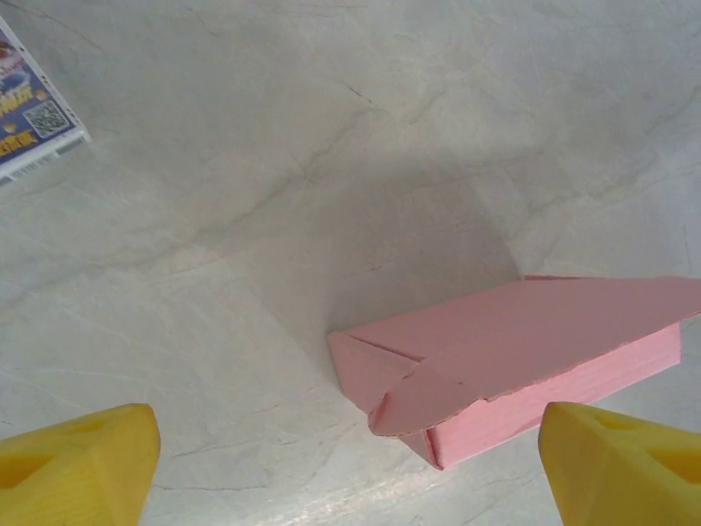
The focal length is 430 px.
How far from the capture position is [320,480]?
253 mm

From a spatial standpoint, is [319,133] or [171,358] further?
[319,133]

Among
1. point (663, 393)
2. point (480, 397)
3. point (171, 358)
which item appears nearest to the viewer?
point (480, 397)

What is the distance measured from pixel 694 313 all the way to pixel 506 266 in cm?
14.6

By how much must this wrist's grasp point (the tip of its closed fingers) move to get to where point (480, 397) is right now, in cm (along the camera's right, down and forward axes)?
(4.1, 0.5, 3.8)

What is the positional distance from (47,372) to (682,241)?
0.48 meters

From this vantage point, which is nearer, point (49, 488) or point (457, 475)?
point (49, 488)

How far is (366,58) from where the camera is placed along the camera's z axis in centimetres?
28.4

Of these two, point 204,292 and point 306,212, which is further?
point 306,212

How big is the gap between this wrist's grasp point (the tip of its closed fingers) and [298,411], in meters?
0.17

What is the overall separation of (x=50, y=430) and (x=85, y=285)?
0.541 ft

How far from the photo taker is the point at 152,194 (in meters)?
0.23

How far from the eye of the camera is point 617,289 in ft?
0.71

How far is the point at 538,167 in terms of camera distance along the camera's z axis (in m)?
0.33

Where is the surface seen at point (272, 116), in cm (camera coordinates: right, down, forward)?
(-4.4, -8.9, 26.0)

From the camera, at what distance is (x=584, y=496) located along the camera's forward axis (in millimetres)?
78

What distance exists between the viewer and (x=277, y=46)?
26.4 centimetres

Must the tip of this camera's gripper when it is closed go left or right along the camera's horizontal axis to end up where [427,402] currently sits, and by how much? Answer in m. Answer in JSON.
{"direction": "right", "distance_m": 0.027}

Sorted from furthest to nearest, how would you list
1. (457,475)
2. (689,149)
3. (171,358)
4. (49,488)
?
1. (689,149)
2. (457,475)
3. (171,358)
4. (49,488)

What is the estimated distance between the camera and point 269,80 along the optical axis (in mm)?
261

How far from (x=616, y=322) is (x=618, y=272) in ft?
0.68

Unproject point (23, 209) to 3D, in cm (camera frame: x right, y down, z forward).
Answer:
(-16.1, -2.7, 21.4)

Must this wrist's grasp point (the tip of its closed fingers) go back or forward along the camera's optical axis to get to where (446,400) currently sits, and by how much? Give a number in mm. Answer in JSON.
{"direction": "forward", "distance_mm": 44}

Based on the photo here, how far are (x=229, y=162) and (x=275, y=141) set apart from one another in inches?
1.22

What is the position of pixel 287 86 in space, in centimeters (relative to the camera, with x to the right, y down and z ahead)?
(-3.5, -11.0, 26.5)

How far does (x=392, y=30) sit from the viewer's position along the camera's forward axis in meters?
0.29

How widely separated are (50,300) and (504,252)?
281 millimetres
